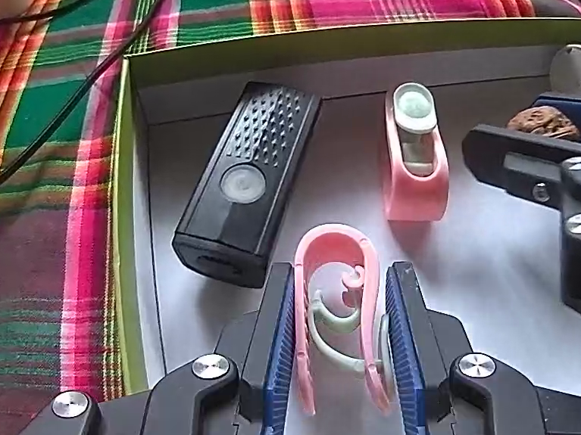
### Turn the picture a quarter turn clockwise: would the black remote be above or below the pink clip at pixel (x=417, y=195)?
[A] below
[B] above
[B] above

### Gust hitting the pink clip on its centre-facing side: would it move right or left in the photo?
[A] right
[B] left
[A] right

